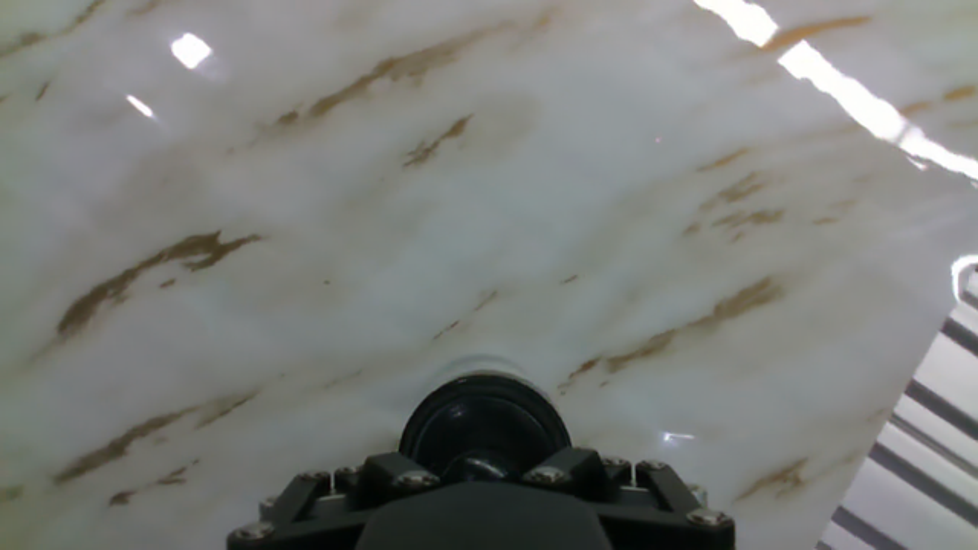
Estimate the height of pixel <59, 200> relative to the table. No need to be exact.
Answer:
Relative to the table, the height of pixel <59, 200> is 0 cm.
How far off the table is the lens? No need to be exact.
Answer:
The lens's height over the table is 36 cm.
